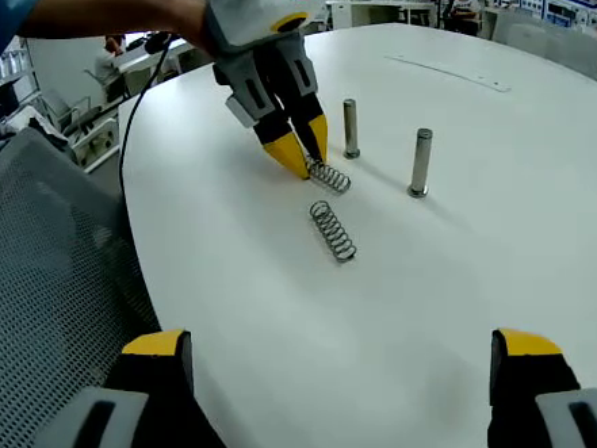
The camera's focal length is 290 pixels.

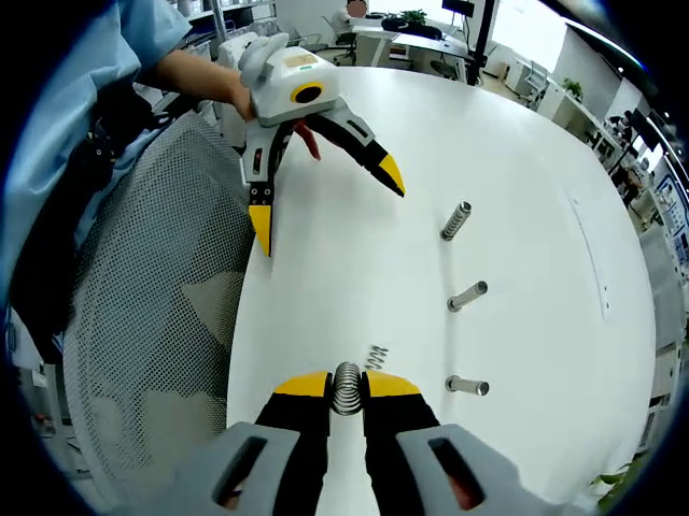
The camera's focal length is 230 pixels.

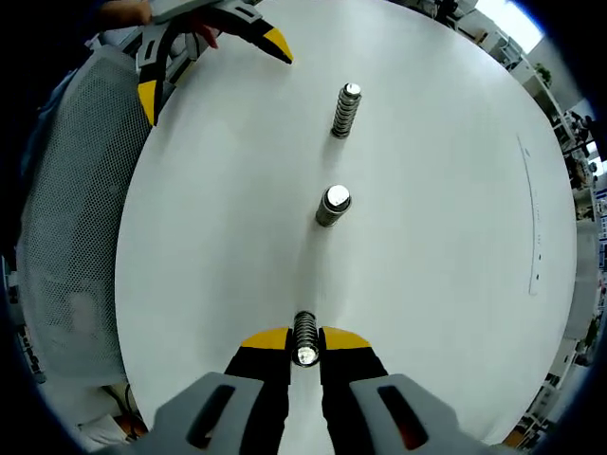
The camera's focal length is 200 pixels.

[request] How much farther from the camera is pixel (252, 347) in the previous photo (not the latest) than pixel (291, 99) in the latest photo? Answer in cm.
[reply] 3.5 cm.
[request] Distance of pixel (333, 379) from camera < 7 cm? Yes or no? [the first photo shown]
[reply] No.
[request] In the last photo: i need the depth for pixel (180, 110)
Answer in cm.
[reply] Around 16.5 cm.
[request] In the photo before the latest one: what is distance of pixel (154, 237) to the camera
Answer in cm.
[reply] Around 16.8 cm.
